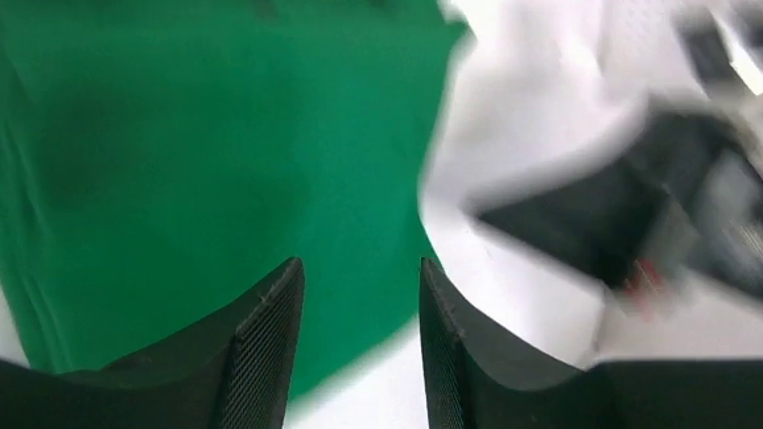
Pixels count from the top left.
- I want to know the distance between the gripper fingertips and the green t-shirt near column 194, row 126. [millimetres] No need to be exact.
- Approx. 95mm.
